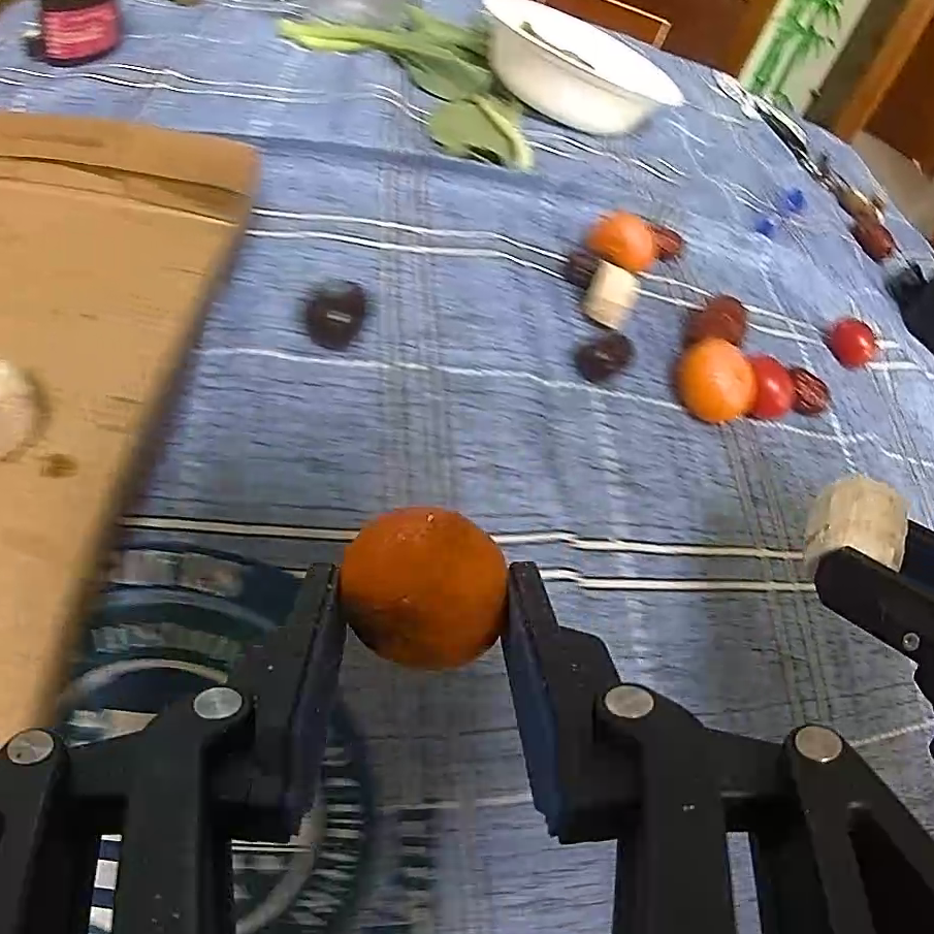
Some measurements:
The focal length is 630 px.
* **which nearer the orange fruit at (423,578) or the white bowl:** the orange fruit
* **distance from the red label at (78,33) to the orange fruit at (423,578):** 0.409 m
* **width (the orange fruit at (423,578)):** 0.030 m
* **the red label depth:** 0.312 m
